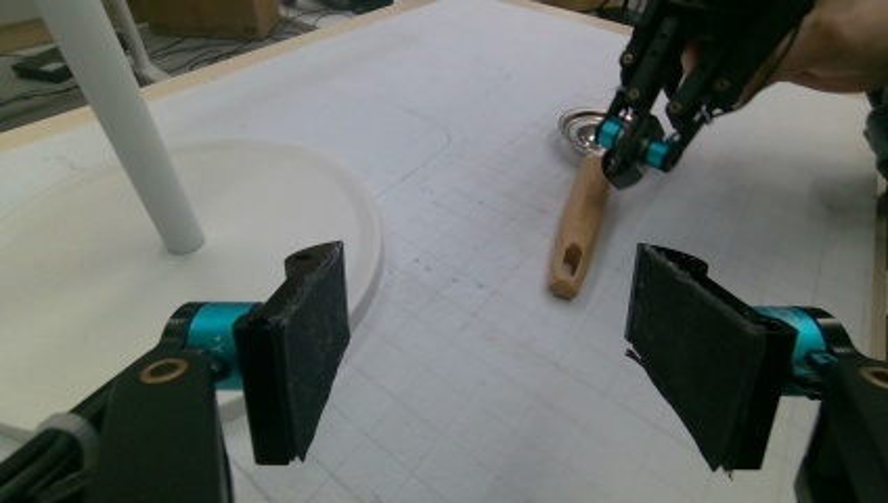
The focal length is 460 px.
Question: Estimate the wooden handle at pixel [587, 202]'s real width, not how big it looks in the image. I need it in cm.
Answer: Approximately 2.1 centimeters.

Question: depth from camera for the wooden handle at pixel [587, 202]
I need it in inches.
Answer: It's roughly 10.6 inches from the lens.

